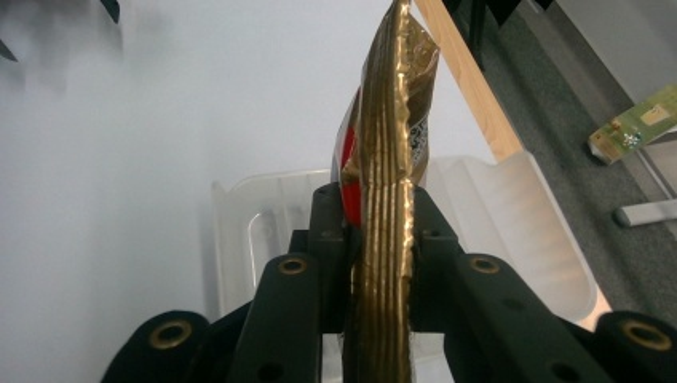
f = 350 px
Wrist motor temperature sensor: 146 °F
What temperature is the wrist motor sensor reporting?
The wrist motor sensor reports 146 °F.
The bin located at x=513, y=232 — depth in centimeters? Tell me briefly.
About 28.1 cm.
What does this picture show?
A black gripper is holding a shiny gold packet upright above a translucent plastic container on a white table.
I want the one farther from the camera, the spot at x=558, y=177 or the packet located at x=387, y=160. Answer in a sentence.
The spot at x=558, y=177 lies farther out.
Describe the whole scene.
A black gripper holds a gold packet with some red on it, seen edge-on, over a clear plastic container. The container sits on a white tabletop with a wooden edge. Beyond the table there is a grey floor with a green patterned box-like item and a light-coloured metal leg.
